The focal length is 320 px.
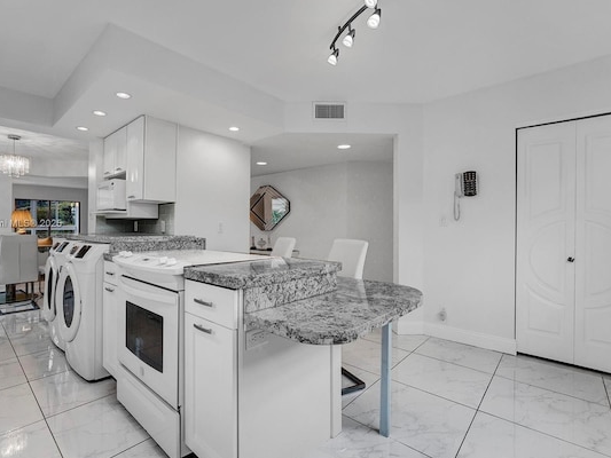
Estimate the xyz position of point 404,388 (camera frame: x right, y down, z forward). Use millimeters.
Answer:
(707, 1169, 2401)

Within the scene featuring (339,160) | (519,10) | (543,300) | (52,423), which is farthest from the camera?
(339,160)

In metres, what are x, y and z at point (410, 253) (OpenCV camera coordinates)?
(1.15, 0.27, 3.62)

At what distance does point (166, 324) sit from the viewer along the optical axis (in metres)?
1.59

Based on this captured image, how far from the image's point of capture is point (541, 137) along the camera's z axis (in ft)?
9.86

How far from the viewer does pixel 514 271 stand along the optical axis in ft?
10.3

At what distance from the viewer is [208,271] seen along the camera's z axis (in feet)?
4.71

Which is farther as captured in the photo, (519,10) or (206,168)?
(206,168)

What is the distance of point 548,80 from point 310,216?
377cm

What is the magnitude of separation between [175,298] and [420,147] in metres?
3.09

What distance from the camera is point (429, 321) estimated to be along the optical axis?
3594 mm

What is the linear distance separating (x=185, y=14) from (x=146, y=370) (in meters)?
2.24

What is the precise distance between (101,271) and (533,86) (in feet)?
13.2

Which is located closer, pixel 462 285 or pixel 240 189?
pixel 462 285

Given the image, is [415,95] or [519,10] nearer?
[519,10]

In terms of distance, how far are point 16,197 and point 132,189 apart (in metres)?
6.20

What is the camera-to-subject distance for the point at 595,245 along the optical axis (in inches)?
110

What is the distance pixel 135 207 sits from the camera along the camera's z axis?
343cm

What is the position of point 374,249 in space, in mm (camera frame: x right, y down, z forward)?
(1120, 333, 5411)

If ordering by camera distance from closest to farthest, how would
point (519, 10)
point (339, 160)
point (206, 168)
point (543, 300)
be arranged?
point (519, 10)
point (543, 300)
point (206, 168)
point (339, 160)

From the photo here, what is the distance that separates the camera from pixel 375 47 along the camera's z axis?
250 centimetres

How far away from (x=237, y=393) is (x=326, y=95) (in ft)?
9.87

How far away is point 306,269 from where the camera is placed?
1638 millimetres
